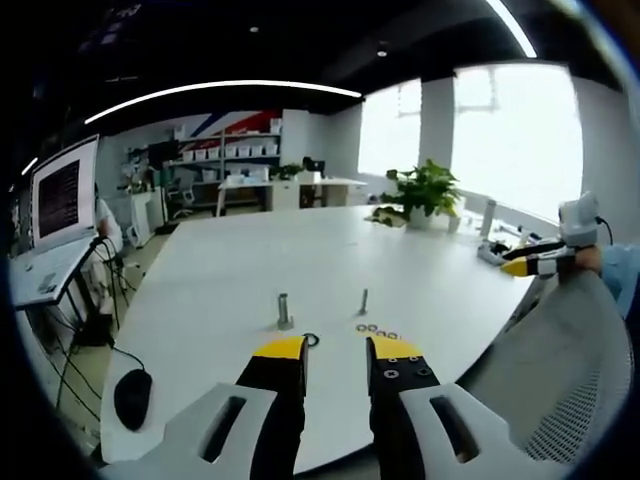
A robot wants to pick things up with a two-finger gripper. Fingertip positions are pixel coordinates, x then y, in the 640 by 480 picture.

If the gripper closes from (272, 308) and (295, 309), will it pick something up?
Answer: Yes

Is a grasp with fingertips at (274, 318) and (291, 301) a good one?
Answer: Yes

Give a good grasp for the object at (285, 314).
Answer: [[267, 309], [300, 310]]

